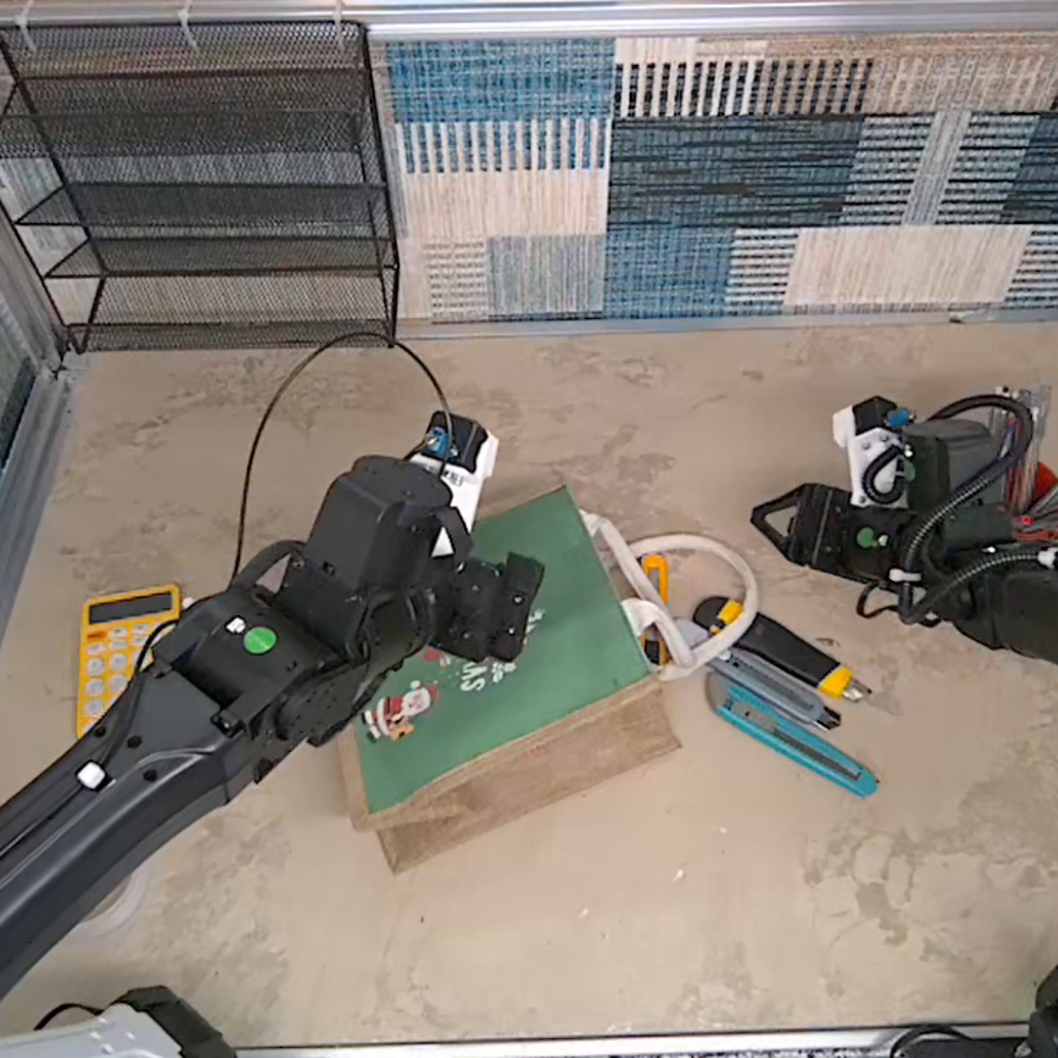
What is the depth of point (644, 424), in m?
1.151
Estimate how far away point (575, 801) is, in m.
0.896
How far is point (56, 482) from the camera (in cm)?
111.8
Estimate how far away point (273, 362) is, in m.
1.213
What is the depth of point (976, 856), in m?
0.863
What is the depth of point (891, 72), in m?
1.037
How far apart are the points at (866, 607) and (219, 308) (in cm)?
78.6
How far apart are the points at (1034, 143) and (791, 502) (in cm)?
50.5
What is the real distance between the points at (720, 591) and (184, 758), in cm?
61.6
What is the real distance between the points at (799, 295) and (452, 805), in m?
0.718
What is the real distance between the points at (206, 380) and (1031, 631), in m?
0.866
